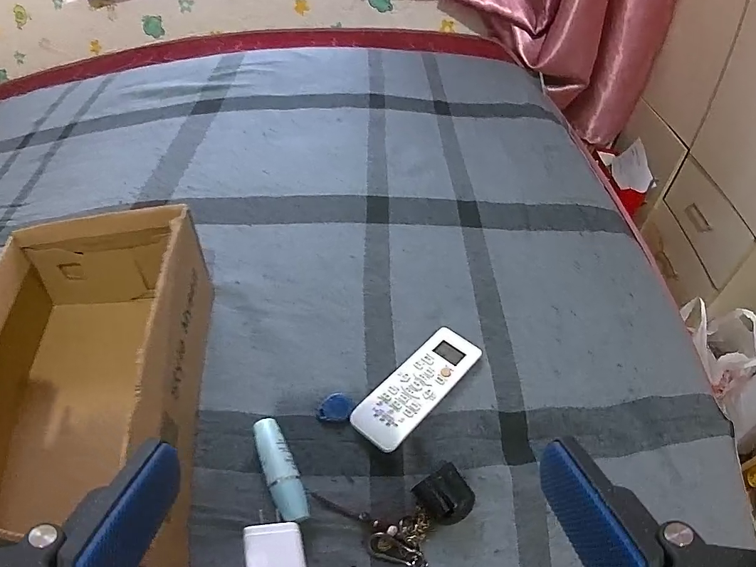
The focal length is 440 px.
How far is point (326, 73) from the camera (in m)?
0.76
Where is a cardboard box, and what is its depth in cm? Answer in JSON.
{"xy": [80, 349], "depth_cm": 39.3}
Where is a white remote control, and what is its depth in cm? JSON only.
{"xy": [425, 378], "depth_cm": 37.6}
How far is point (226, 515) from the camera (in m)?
0.31
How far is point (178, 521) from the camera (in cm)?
27.4
